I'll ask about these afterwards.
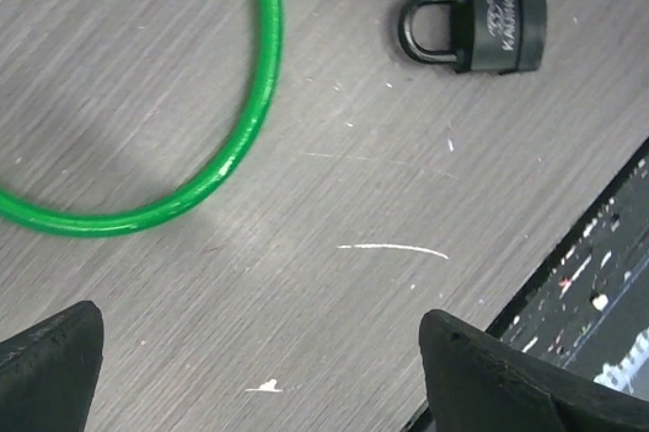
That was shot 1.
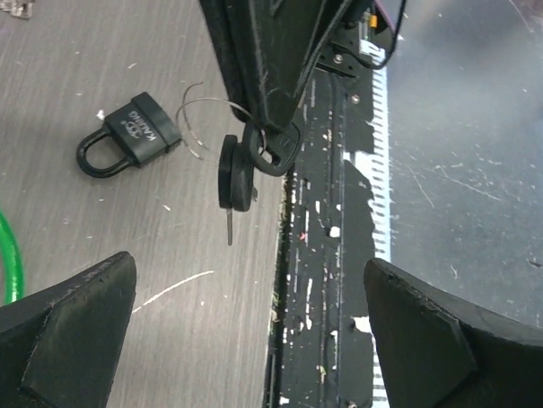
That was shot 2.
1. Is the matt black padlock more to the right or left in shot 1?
Right
